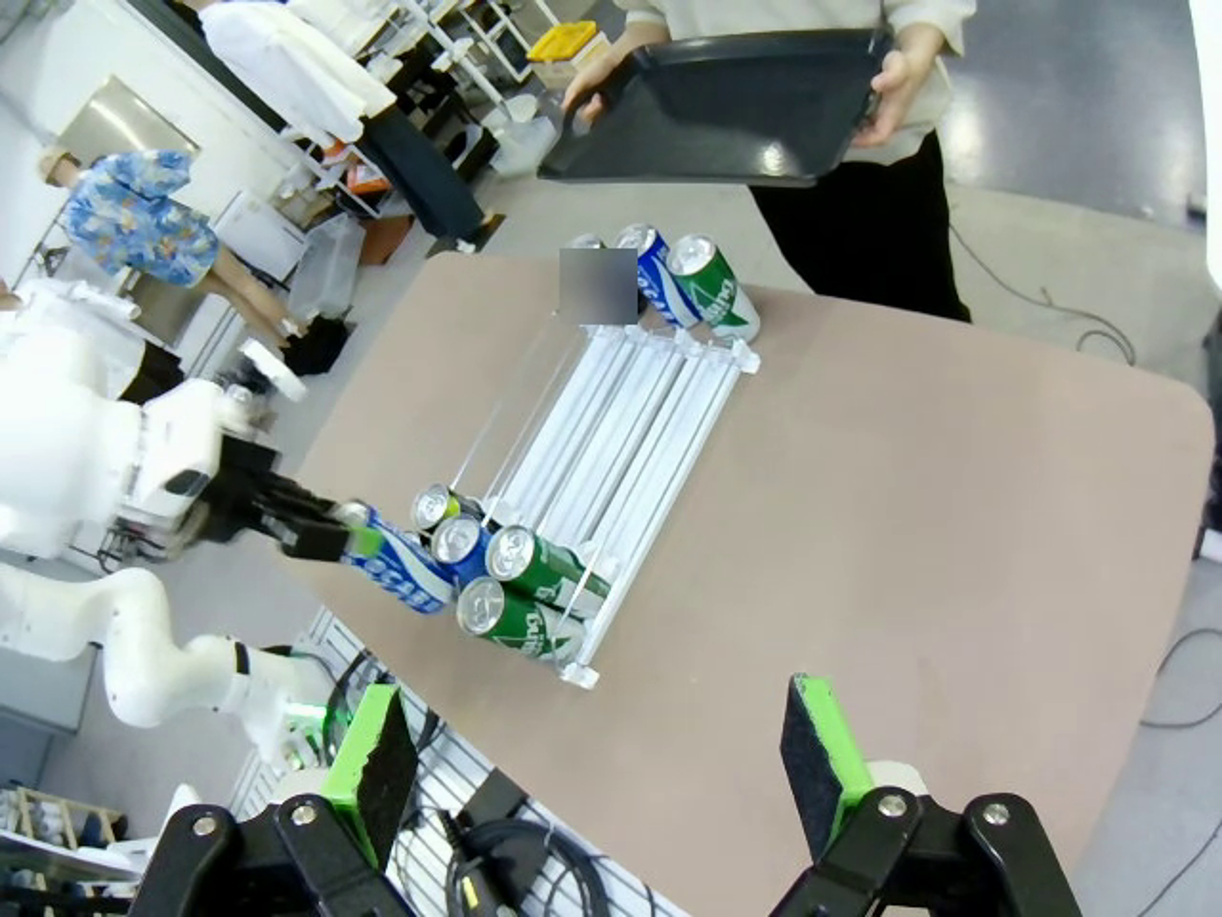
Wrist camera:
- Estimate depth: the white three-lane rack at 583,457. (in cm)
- It's about 77.5 centimeters away.
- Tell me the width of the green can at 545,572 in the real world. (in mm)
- Roughly 52 millimeters.
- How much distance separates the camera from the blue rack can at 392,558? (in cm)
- It's roughly 56.7 centimeters from the lens.
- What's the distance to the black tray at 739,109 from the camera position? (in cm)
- About 62.2 centimeters from the camera.
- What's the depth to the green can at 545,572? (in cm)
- About 59.2 centimeters from the camera.
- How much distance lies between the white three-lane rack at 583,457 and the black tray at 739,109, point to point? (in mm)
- 410 millimeters
